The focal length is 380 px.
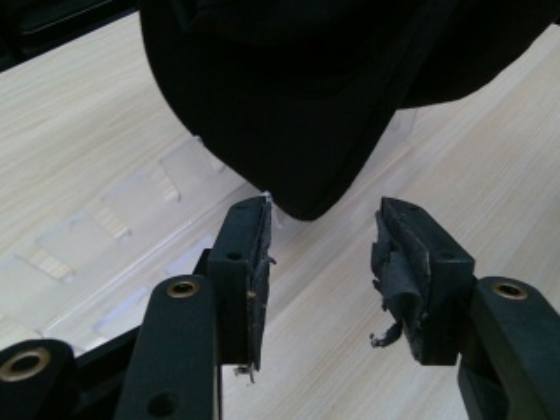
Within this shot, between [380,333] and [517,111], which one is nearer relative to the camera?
[380,333]

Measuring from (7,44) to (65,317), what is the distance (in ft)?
3.598

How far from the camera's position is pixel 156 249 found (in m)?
0.264

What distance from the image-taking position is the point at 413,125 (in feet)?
1.072

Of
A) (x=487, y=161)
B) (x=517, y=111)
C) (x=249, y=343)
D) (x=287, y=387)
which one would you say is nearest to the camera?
(x=249, y=343)

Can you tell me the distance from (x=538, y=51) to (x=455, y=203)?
23.2 cm

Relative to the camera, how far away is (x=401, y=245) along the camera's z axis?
0.095 m

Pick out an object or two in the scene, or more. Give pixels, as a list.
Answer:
- cloth (307,105)

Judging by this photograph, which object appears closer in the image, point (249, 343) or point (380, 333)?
point (249, 343)

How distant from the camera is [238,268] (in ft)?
0.247

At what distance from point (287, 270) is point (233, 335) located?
17.8 cm

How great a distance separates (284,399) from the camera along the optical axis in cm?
20.9

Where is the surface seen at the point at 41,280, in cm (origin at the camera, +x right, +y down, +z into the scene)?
(-13.2, 3.9, 21.3)

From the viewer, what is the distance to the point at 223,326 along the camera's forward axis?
0.254 ft

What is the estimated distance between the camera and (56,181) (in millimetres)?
318

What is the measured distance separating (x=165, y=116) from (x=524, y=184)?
309 mm

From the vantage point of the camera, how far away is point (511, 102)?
0.336 m

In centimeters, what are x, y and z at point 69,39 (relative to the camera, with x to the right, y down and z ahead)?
(-57.3, -46.4, 104.5)
